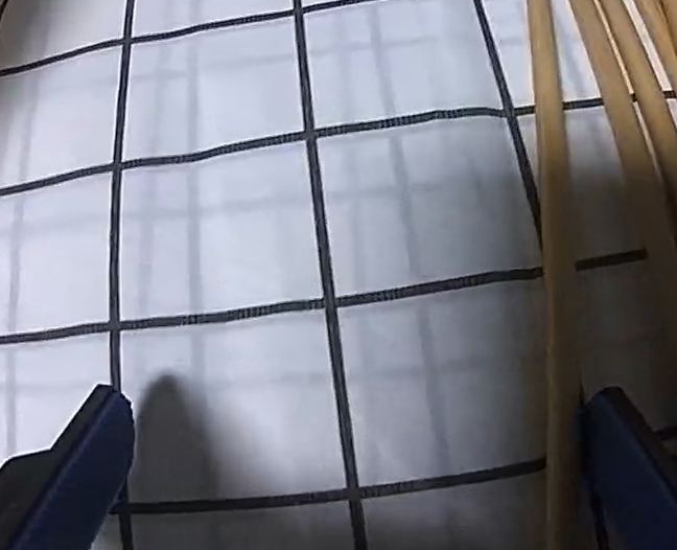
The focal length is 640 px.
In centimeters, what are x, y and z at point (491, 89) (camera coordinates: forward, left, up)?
(14.4, -3.6, 4.3)

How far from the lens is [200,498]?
12.1cm

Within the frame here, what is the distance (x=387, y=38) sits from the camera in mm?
150

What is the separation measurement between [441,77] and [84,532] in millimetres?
122

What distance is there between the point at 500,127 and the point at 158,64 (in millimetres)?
88

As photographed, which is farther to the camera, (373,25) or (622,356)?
(373,25)

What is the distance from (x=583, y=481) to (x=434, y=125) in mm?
83

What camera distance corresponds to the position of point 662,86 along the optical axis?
0.14 m

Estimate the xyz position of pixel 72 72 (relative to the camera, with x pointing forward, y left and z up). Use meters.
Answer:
(0.157, 0.073, 0.054)

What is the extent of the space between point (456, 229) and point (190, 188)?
0.06 metres

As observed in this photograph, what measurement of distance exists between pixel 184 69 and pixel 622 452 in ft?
0.43

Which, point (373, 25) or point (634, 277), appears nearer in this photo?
point (634, 277)

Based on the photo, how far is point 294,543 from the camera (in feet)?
0.39

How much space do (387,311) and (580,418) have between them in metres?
0.04

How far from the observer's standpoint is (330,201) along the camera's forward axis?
0.454 ft

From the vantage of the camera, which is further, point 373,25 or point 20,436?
point 373,25

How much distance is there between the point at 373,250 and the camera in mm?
134

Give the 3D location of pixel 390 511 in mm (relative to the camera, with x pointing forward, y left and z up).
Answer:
(118, -10, -46)

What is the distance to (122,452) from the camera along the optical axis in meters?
0.11

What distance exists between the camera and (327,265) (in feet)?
0.44

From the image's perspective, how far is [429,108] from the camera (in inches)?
5.64
